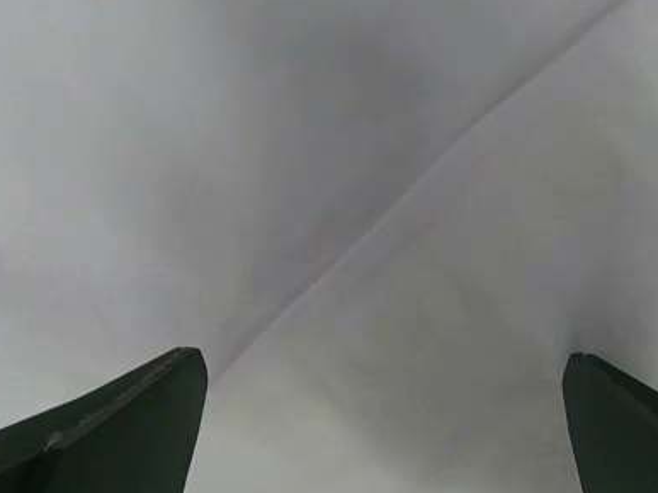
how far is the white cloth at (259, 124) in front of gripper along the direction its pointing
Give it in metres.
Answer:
0.048
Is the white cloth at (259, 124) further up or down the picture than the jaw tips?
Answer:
Up
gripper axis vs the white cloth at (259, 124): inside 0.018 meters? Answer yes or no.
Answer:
No
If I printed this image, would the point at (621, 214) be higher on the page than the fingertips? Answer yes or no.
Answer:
Yes
